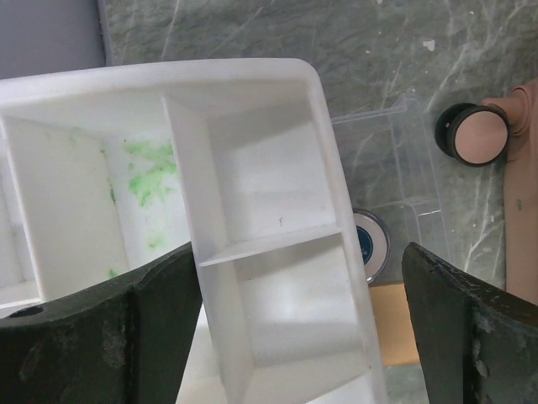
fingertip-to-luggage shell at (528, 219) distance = 23.3cm
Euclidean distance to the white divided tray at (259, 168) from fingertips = 4.6cm
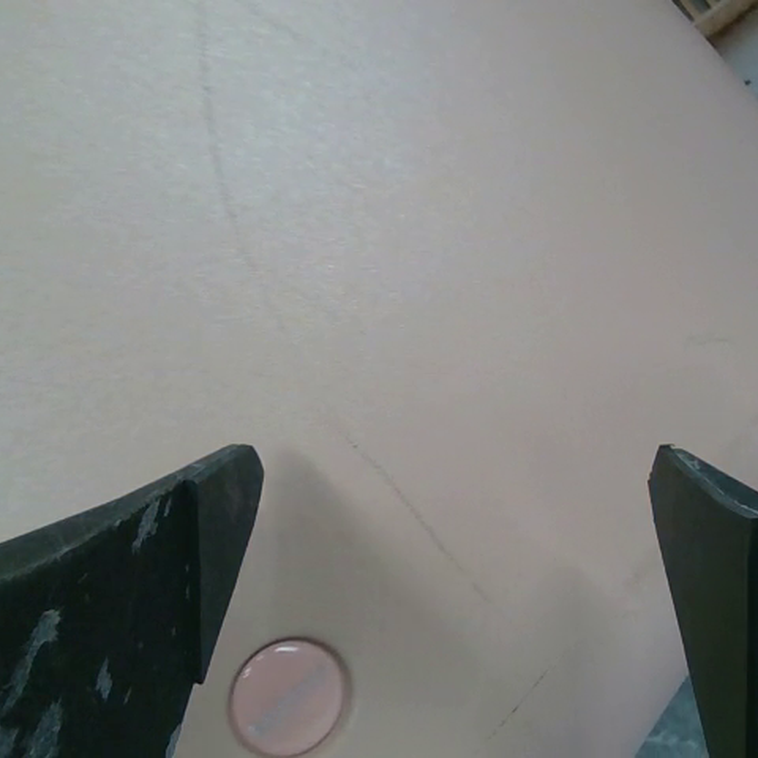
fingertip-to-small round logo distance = 6.8cm
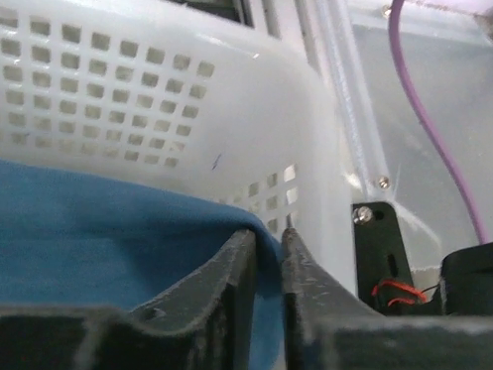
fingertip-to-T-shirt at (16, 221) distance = 11.1cm
